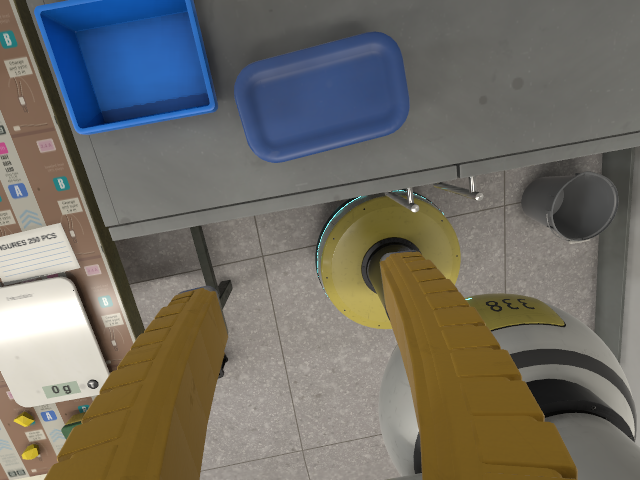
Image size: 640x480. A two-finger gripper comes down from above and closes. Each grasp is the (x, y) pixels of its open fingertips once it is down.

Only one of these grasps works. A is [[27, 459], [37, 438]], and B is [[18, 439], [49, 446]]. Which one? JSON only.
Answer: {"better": "A", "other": "slips"}

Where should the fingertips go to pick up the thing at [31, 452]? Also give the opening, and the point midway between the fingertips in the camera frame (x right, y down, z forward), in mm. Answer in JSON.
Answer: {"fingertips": [[26, 460], [39, 437]], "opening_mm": 61, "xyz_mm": [-529, 387, 640]}

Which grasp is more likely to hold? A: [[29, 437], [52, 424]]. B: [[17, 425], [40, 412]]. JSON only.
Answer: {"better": "B", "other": "misses"}

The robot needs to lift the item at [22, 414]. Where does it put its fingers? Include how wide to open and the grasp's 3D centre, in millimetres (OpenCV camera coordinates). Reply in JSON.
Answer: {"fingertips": [[16, 406], [37, 429]], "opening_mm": 56, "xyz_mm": [-527, 321, 623]}

